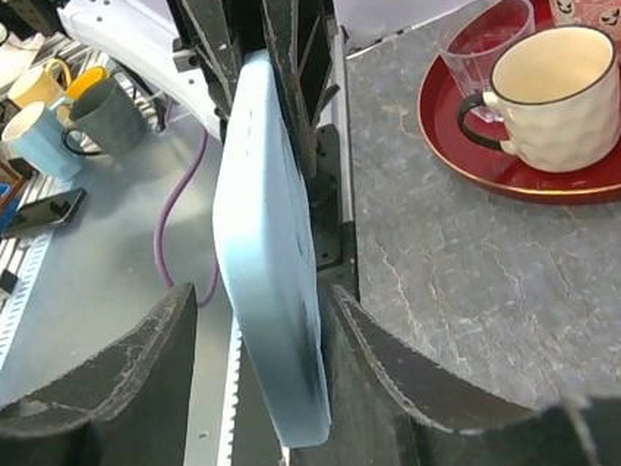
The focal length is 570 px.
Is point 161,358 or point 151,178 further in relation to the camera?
point 151,178

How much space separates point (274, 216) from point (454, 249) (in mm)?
389

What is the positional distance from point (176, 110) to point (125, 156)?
0.11 m

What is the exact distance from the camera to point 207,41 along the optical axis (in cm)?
21.1

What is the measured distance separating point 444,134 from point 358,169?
0.316 feet

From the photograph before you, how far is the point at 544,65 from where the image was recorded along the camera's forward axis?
472 millimetres

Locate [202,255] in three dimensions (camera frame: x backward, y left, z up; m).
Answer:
(-0.641, 0.122, -0.026)

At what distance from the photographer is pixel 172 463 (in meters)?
0.10

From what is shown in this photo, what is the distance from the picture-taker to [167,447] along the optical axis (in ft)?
0.33

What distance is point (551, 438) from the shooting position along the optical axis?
1.51 inches

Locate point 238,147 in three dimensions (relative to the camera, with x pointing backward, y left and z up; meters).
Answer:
(-0.145, 0.019, 0.022)

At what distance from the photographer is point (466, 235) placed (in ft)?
1.64

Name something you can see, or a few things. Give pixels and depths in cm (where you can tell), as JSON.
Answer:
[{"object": "white mug", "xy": [555, 93]}, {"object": "phone", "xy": [267, 246], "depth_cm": 11.8}, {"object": "glass", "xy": [486, 34]}]

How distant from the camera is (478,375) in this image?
423 millimetres

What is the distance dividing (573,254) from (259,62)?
33.0cm

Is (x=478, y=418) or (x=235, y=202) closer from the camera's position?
(x=478, y=418)

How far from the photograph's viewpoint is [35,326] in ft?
2.31

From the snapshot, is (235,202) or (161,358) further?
(235,202)
